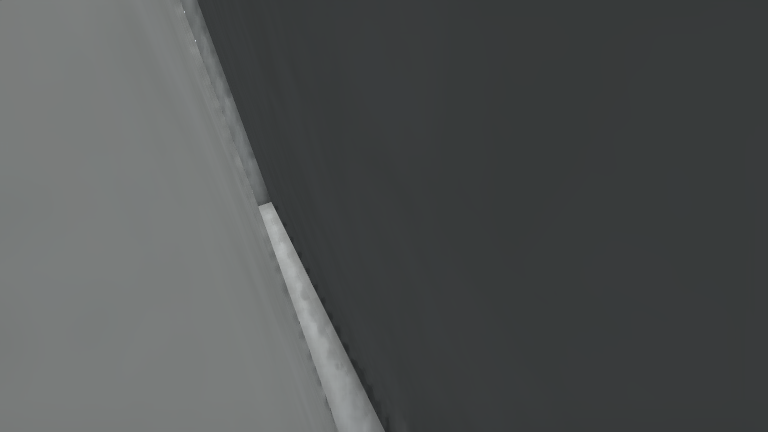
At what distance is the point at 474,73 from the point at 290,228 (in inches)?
113.73

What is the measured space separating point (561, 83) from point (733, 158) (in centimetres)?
7.2

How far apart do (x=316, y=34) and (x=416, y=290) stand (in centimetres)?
31.2

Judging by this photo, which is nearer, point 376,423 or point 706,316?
point 706,316

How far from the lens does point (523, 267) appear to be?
0.905 feet

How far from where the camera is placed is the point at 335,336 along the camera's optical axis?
2314 mm

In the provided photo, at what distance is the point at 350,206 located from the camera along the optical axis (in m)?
0.74

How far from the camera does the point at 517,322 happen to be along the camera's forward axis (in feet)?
1.02

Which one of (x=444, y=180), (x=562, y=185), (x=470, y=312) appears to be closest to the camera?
(x=562, y=185)

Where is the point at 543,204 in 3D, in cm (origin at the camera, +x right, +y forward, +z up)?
(7.8, 23.3, 0.6)

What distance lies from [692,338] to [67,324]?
0.631 ft

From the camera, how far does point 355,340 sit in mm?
1494

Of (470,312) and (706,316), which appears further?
(470,312)

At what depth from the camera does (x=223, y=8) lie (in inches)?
69.08

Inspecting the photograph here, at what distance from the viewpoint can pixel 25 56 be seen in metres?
0.07

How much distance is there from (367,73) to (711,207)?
322 millimetres

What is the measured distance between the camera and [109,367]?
6.0 cm

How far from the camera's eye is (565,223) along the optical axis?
22.2cm

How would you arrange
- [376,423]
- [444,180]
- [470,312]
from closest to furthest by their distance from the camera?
[444,180], [470,312], [376,423]

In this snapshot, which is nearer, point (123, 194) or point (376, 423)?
point (123, 194)

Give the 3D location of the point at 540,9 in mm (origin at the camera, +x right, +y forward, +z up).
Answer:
(61, 187, 80)

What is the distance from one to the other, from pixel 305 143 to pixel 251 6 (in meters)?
0.31

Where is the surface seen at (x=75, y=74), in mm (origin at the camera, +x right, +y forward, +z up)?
(-61, 94, 28)
